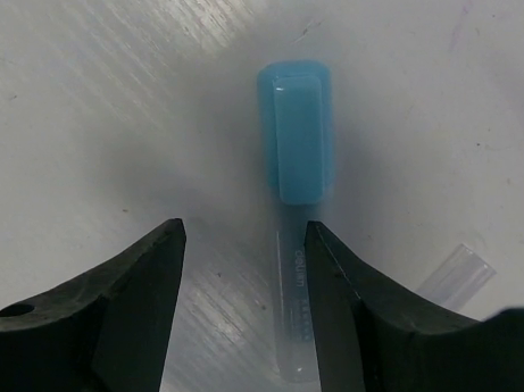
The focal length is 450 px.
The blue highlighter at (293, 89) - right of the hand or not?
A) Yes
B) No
A

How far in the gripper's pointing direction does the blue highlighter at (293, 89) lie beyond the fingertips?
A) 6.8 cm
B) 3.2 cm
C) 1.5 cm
B

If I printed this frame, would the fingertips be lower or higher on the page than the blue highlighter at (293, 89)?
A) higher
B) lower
B

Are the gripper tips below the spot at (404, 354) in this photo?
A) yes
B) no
B

